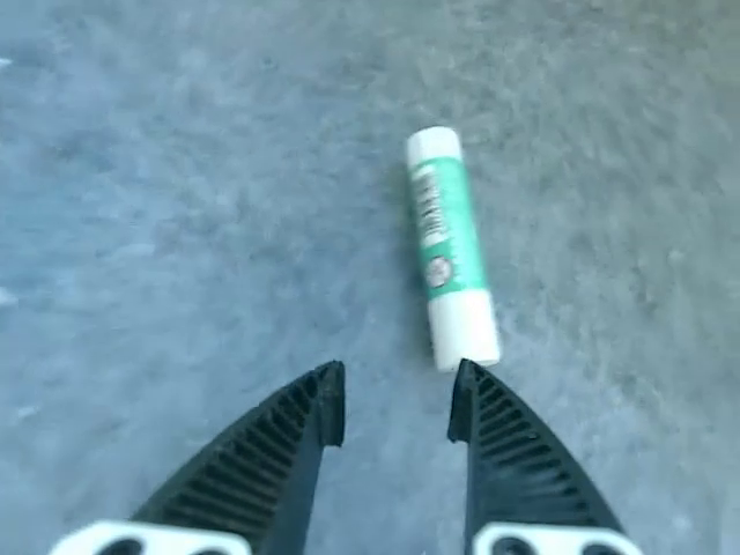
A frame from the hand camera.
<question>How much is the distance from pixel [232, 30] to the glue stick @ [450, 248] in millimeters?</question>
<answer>Straight line: 134 mm.</answer>
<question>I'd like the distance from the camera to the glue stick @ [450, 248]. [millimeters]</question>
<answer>Around 165 mm.</answer>
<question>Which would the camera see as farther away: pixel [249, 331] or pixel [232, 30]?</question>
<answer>Pixel [232, 30] lies farther out.</answer>
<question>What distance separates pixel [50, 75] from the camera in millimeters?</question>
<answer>It's roughly 205 mm from the lens.</answer>
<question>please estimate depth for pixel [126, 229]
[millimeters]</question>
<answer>Roughly 184 mm.</answer>
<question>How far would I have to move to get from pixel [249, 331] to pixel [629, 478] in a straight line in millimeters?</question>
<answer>128 mm</answer>
